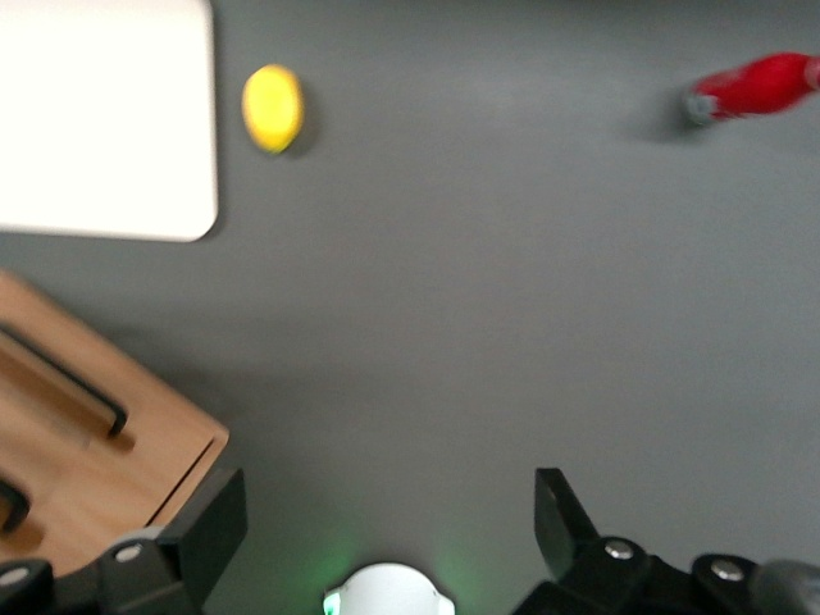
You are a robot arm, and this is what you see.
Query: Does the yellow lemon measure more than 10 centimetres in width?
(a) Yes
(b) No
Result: b
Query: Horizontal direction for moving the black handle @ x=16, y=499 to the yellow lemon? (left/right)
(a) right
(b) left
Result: a
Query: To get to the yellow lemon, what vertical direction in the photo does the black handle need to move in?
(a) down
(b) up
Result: b
